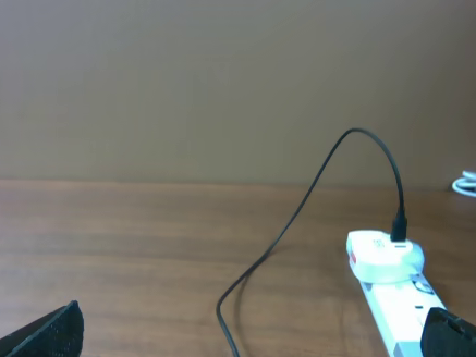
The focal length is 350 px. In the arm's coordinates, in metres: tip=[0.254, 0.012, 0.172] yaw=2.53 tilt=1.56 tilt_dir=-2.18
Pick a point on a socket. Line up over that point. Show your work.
Socket: pixel (394, 296)
Going straight down, the gripper lands: below the picture
Offset right in the picture ~ 0.135 m
Offset up in the picture ~ 0.194 m
Picture right, in the arm's axes = (cos(yaw), sin(yaw)) = (cos(2.53), sin(2.53)) = (-0.819, 0.574)
Picture up, in the arm's axes = (-sin(yaw), cos(yaw)) = (-0.574, -0.819)
Move = offset right * picture right + offset up * picture up = 0.135 * (-0.819, 0.574) + 0.194 * (-0.574, -0.819) = (-0.222, -0.081) m
Target = tip + move = (0.254, 0.012) + (-0.222, -0.081) = (0.032, -0.069) m
Distance to move = sqrt((-0.222)**2 + (-0.081)**2) = 0.236 m
Lined up before moving (within 0.02 m)? 0.236 >= 0.02, so no
